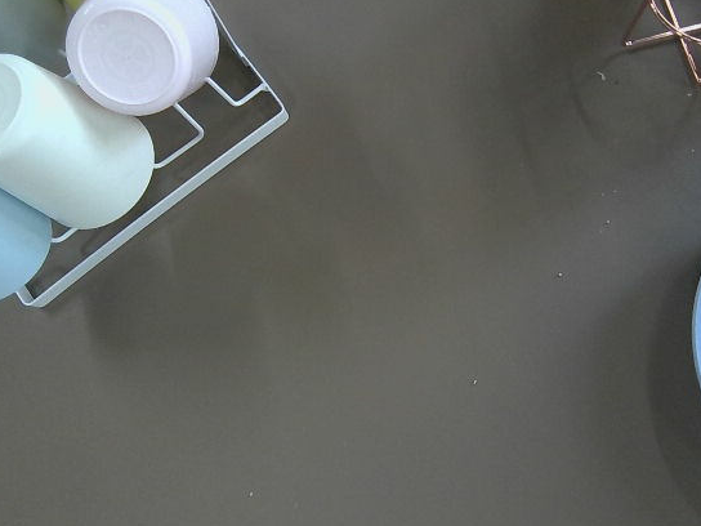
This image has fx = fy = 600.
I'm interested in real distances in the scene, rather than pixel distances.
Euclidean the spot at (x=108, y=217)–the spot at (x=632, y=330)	33.1 centimeters
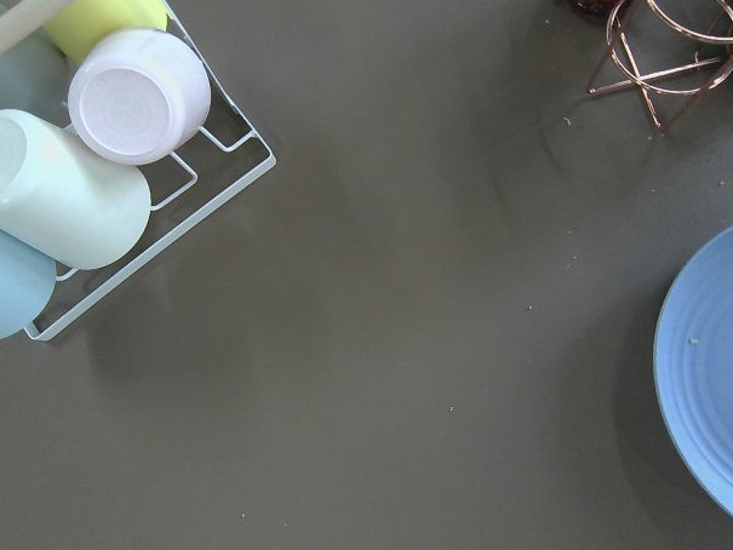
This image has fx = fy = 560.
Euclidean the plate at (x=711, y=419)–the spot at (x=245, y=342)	32.5 centimeters
